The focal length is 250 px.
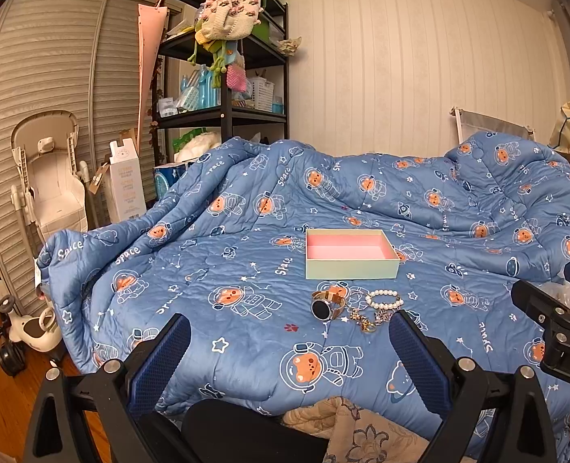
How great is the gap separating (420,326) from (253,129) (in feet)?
5.740

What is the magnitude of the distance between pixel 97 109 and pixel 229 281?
5.641 ft

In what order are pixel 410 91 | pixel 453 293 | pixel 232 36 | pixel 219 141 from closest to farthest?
pixel 453 293 → pixel 232 36 → pixel 219 141 → pixel 410 91

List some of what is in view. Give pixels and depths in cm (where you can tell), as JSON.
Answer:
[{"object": "blue space-bear quilt", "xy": [251, 326], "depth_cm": 36.5}, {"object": "baby chair", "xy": [48, 180]}, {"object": "ride-on toy", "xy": [24, 330]}, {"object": "open pale green box", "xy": [351, 268], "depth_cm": 49.0}, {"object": "white pearl bracelet", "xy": [384, 299]}, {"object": "watch", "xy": [322, 307], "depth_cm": 38.8}]

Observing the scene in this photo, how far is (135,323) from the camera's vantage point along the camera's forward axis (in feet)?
1.157

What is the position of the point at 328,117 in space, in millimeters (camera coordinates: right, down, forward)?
(291, -783, 1565)

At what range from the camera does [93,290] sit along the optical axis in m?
0.403

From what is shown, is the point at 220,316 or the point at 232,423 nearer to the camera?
the point at 232,423

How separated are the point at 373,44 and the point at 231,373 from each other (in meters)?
1.856

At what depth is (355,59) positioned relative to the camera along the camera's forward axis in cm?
133.4

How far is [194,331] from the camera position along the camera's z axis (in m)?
0.345

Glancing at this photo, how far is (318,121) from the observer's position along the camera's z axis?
1.603 metres

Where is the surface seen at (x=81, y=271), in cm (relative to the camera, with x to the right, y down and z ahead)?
(-43.2, 7.7, 39.1)

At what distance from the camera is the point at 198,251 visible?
0.611 m

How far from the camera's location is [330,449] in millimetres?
158

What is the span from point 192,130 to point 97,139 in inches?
30.70

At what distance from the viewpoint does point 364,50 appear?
128.2 cm

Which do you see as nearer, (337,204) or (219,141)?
(337,204)
